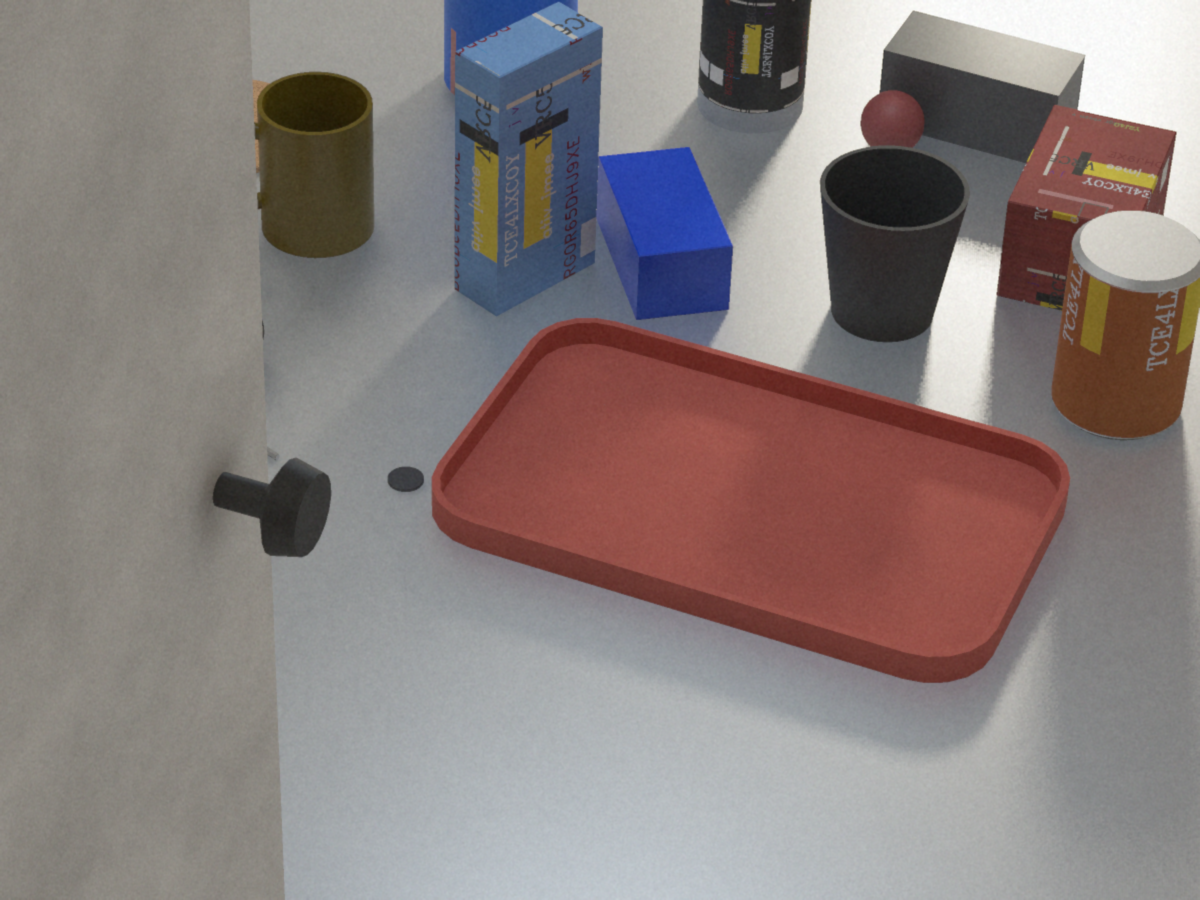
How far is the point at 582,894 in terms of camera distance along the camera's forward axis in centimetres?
164.4

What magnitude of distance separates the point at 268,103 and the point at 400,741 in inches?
18.63

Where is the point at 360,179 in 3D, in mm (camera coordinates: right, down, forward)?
(-140, -158, 2022)

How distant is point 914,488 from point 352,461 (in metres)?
0.31

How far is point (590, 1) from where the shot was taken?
2275mm

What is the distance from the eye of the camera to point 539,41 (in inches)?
75.84

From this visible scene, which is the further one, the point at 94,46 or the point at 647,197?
the point at 647,197

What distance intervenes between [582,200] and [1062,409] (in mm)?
304

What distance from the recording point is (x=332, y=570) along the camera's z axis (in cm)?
182.2

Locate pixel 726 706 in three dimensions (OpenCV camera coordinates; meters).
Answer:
(0.064, 0.130, 1.749)

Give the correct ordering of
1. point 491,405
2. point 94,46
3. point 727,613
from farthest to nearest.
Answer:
point 491,405 → point 727,613 → point 94,46

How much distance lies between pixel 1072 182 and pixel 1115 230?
4.56 inches

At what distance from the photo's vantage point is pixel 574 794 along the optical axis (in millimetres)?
1696

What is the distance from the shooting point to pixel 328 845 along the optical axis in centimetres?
166.4

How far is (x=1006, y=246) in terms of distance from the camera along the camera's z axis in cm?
200.7

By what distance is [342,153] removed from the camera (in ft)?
6.56

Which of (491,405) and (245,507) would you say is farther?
(491,405)

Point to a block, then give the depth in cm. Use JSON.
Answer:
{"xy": [664, 233], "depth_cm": 199.0}
